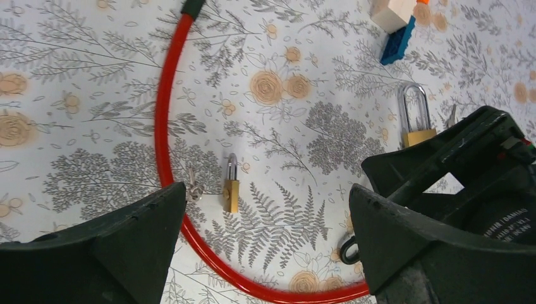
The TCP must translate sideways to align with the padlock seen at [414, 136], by 20 centimetres right.
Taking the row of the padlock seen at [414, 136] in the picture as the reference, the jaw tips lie below it.
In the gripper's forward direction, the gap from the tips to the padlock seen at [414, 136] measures 18 centimetres.
